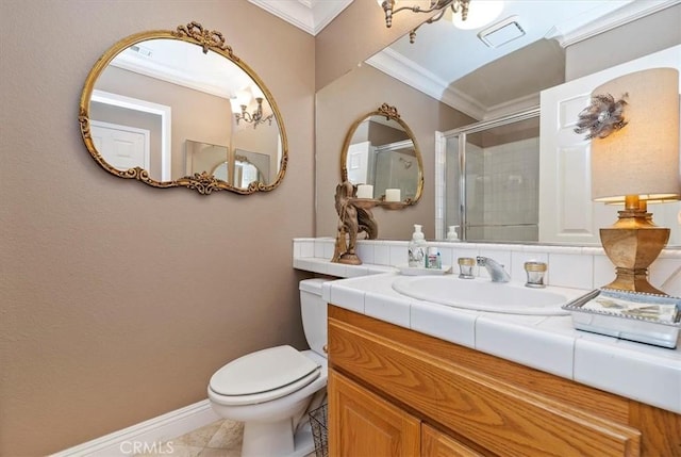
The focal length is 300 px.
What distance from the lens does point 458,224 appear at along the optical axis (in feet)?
4.18

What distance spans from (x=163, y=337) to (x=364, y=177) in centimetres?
132

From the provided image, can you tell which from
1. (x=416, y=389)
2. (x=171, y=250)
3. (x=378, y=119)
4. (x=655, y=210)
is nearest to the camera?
(x=416, y=389)

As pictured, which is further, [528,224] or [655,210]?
[528,224]

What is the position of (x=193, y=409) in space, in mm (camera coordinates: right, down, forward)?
(-733, 900, 1476)

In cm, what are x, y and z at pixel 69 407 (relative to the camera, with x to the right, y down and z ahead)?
(-110, 72, 120)

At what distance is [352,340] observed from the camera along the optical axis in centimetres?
82

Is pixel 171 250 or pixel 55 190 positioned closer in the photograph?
pixel 55 190

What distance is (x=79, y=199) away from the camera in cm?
121

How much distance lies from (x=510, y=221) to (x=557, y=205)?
0.51ft

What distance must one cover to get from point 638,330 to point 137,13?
1964 millimetres

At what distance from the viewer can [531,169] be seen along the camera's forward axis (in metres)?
1.03

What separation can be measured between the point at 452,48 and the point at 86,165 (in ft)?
5.41

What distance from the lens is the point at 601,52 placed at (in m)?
0.88

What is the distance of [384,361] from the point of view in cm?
73

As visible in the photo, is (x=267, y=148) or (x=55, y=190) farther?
(x=267, y=148)

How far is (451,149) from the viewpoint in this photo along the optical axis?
1322mm

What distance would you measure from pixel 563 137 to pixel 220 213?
1.49 m

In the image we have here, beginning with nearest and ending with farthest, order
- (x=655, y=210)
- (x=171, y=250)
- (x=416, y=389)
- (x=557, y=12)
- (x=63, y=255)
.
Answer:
(x=416, y=389) → (x=655, y=210) → (x=557, y=12) → (x=63, y=255) → (x=171, y=250)

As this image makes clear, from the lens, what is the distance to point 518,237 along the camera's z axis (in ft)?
3.42

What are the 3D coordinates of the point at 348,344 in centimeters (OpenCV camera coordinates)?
(2, 32, 83)

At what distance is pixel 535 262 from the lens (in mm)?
897

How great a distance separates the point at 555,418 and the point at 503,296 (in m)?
0.49
